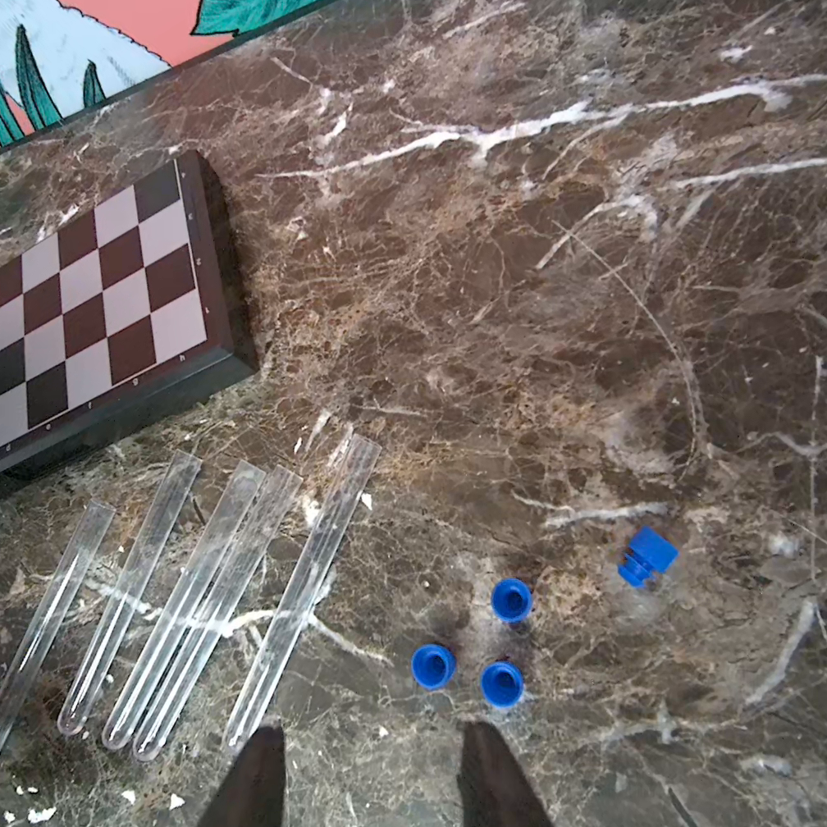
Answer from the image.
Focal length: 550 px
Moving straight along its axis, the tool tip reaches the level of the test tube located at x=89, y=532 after 20.8 cm.
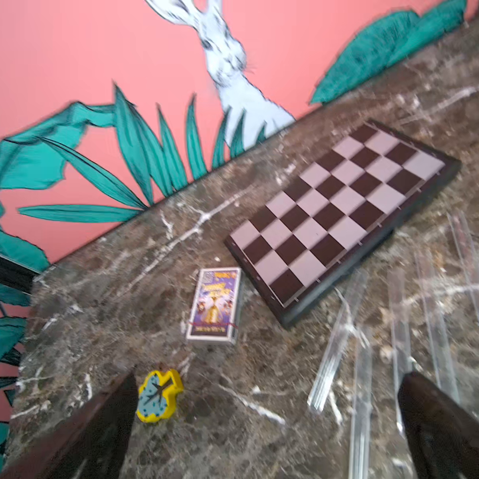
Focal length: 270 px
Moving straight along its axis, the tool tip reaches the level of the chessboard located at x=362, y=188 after 27.1 cm.
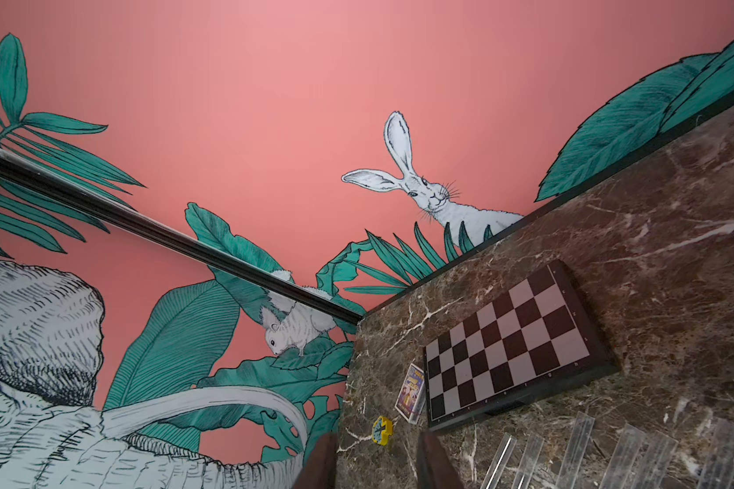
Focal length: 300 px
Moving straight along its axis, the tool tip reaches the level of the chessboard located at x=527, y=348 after 24.2 cm.
